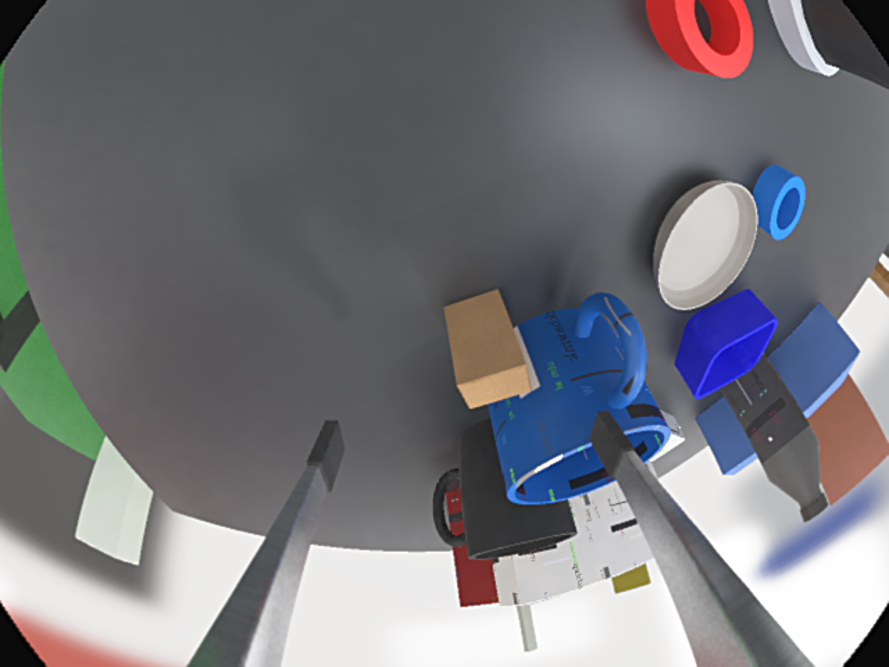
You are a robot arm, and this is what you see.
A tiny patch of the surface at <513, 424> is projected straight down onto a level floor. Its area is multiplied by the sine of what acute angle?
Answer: roughly 0 deg
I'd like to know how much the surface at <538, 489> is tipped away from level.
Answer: roughly 90 deg
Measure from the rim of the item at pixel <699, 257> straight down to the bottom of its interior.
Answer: roughly 12 millimeters
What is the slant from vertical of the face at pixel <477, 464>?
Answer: roughly 5 deg
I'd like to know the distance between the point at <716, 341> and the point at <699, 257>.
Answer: roughly 66 millimeters
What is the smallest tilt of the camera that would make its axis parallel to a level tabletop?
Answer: roughly 46 deg
